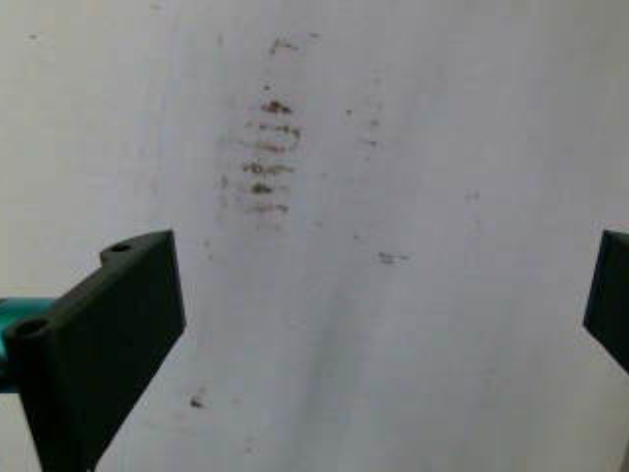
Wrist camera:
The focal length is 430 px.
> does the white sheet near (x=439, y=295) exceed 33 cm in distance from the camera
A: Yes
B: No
B
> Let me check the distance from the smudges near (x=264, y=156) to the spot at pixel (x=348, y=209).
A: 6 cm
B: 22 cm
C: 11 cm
A
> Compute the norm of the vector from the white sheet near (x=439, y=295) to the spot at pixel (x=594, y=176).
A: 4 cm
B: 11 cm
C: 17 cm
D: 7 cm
B
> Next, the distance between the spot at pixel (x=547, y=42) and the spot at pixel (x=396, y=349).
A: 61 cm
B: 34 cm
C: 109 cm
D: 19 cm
D
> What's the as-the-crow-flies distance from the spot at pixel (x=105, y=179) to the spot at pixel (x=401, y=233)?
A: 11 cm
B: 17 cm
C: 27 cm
B
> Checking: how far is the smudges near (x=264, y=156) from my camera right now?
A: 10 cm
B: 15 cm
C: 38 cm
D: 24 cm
D
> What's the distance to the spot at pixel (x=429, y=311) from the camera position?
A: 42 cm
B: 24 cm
B
